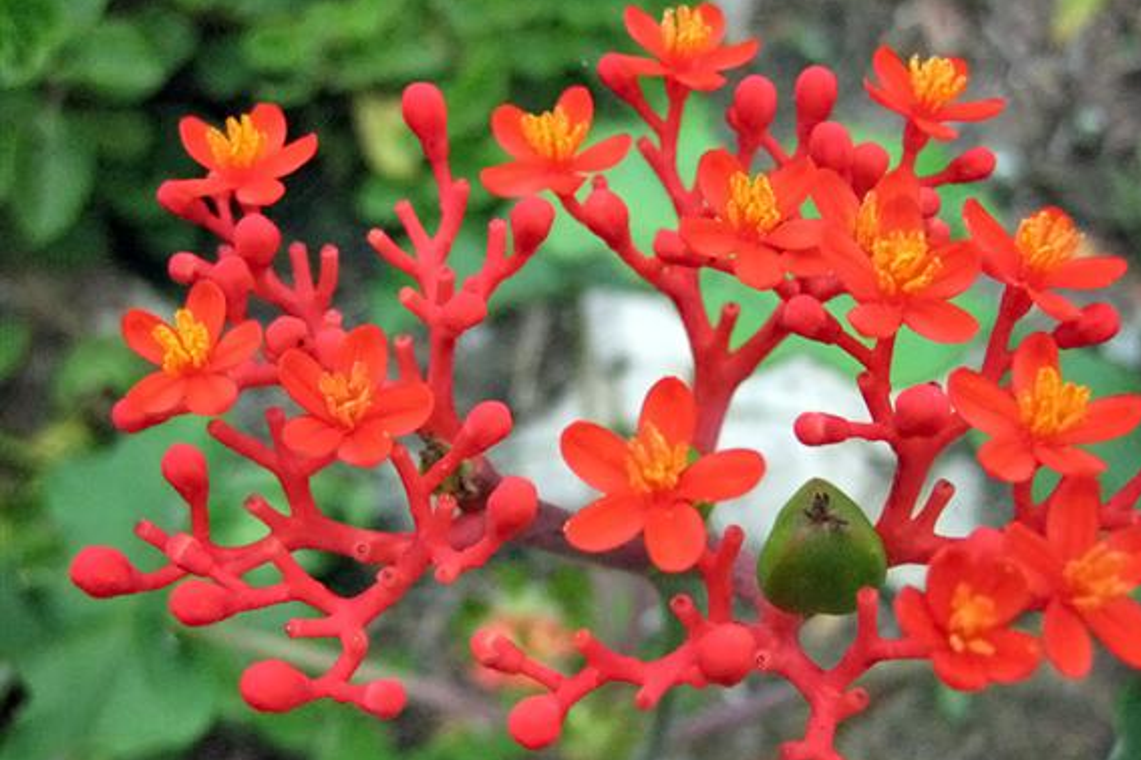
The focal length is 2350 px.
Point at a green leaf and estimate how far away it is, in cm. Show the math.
Pixel: (51, 177)
Opposite edges: (39, 246), (61, 111)
Size in the image = sqrt((61 - 39)^2 + (246 - 111)^2) = 137 px
Real size ≈ 1.7 cm
Depth = focal length * real size / size in the image = 2350 * 1.7 / 137 = 29.2 cm
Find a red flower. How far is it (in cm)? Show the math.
Pixel: (653, 481)
Opposite edges: (564, 525), (753, 451)
Size in the image = sqrt((753 - 564)^2 + (525 - 451)^2) = 203 px
Real size ≈ 1.4 cm
Depth = focal length * real size / size in the image = 2350 * 1.4 / 203 = 16.2 cm
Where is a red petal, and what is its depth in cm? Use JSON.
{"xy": [721, 475], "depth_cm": 16.7}
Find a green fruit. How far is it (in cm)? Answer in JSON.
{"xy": [820, 553], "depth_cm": 16.5}
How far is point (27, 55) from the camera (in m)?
0.279
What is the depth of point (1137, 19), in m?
0.360
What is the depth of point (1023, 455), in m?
0.168
